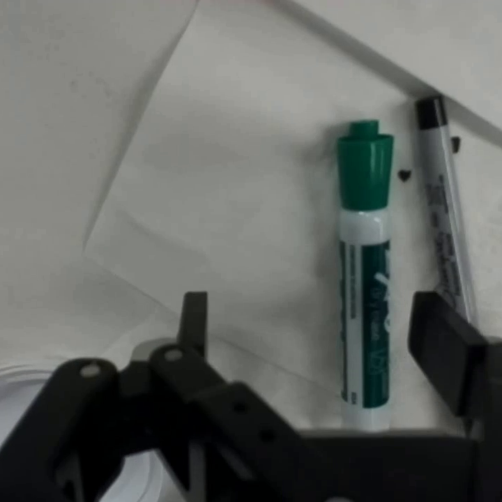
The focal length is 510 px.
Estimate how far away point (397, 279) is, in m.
0.193
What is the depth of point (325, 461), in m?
0.079
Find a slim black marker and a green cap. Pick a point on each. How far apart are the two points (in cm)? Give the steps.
Slim black marker: at (443, 203), depth ~ 17.6 cm
Green cap: at (367, 170), depth ~ 16.6 cm
Gap across the image ~ 3.1 cm
Depth gap = 17.6 - 16.6 = 1.0 cm
Straight-line distance = sqrt(gap across the image**2 + depth gap**2) = sqrt(3.1**2 + 1.0**2) = 3.3 cm
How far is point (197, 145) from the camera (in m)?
0.184
